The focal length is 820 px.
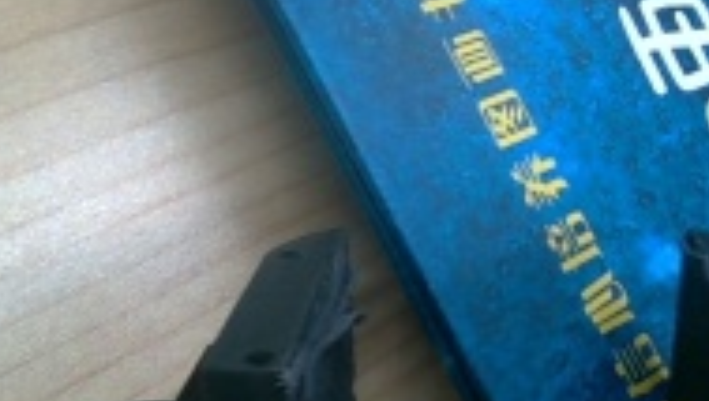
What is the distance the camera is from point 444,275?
0.322 ft

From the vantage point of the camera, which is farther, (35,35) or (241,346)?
(35,35)

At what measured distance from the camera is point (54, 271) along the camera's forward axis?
0.11 meters

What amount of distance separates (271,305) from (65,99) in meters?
0.06

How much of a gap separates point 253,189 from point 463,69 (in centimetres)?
3.8

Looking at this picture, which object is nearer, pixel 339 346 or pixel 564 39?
pixel 339 346

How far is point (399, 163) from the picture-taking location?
0.10 metres

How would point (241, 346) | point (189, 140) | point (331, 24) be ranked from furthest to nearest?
point (189, 140) → point (331, 24) → point (241, 346)

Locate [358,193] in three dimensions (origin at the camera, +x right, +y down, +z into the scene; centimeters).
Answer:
(0.1, -0.1, 10.2)

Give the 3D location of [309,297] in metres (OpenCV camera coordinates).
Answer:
(-0.004, 0.010, 0.081)

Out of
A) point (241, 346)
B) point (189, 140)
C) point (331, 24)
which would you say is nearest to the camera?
point (241, 346)

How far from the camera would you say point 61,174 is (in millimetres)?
118

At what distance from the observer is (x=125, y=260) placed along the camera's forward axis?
0.12 m

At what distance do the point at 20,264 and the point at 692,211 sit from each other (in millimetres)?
95

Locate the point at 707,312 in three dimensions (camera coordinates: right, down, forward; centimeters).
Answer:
(4.0, 1.3, 8.7)

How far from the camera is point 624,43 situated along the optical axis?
126mm

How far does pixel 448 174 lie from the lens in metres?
0.10

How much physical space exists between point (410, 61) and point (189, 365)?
0.05 m

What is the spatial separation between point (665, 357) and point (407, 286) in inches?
1.45

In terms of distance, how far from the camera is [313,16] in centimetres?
10.5

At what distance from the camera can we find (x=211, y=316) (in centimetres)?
11.7

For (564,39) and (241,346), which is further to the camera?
(564,39)
